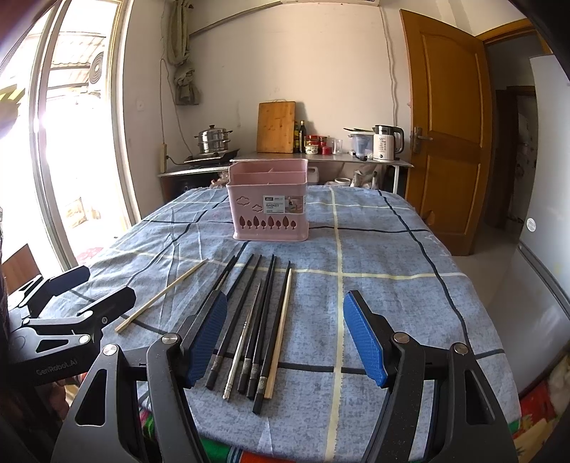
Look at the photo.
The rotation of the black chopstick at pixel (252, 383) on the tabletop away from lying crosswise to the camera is 87°.
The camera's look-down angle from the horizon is 27°.
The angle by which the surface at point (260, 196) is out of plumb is 3°.
